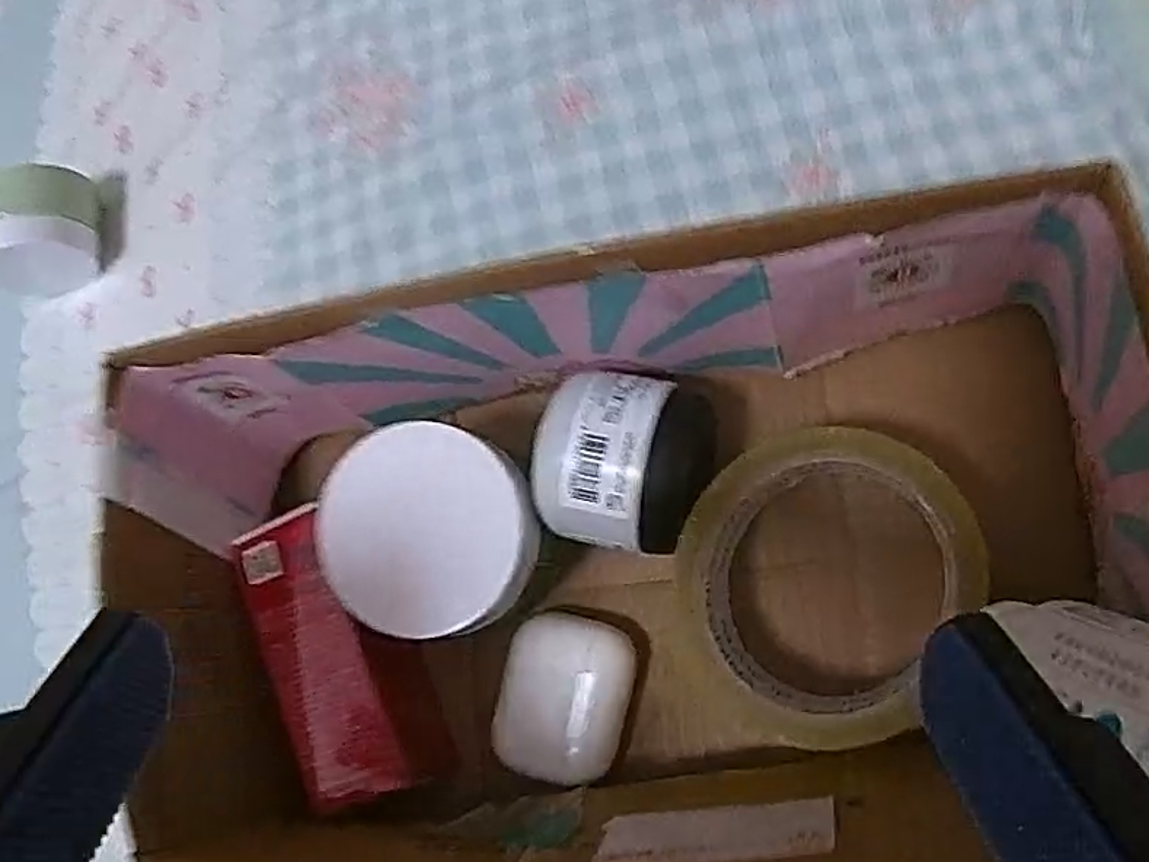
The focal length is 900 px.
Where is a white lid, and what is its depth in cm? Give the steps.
Pixel: (428, 526)
Opposite edges: (402, 424), (447, 633)
Size in pixels = sqrt((447 - 402)^2 + (633 - 424)^2) = 214 px
Actual size ≈ 6.5 cm
Distance = focal length * actual size / size in pixels = 900 * 6.5 / 214 = 27.3 cm
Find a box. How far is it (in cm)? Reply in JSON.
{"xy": [993, 328], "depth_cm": 26.8}
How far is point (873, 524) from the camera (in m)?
0.269
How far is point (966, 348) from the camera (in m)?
0.270
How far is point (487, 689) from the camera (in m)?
0.298
